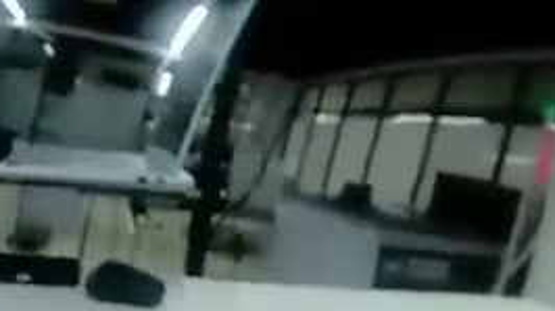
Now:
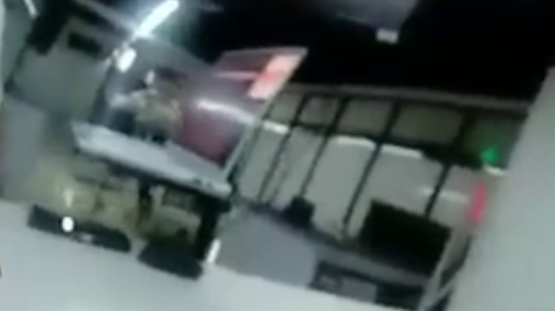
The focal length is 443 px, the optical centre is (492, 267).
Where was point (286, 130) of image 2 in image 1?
[339, 119]
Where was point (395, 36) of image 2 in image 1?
out of view
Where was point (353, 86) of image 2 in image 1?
[395, 63]
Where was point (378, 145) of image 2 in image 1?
[435, 117]
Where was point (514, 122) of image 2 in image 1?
out of view
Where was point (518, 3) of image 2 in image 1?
out of view
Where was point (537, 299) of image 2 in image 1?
out of view
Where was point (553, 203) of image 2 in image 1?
out of view
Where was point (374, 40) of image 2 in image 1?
out of view
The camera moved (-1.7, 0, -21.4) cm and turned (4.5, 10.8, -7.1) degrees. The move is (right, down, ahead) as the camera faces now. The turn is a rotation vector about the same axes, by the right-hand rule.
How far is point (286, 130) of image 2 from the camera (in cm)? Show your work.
In image 1: (339, 119)
Lens distortion: too large to triangulate
Estimated depth ~ 466.6 cm
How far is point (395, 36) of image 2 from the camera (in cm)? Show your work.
In image 1: out of view, so can't triangulate
Estimated depth ~ 56.6 cm
